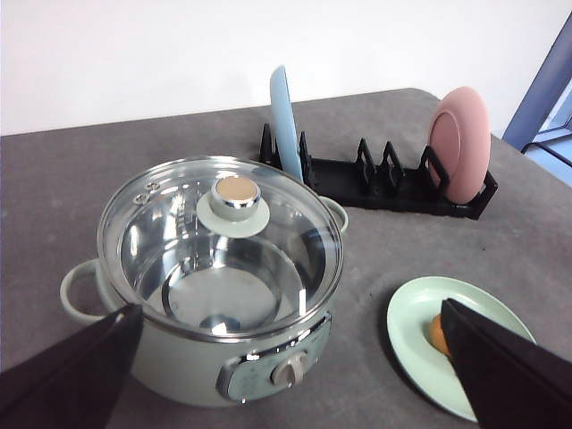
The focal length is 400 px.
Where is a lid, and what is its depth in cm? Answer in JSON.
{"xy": [225, 248], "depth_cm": 51.7}
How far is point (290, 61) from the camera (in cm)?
91.9
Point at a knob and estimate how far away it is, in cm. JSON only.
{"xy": [289, 373], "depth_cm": 37.0}
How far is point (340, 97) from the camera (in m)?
1.07
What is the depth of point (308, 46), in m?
0.92
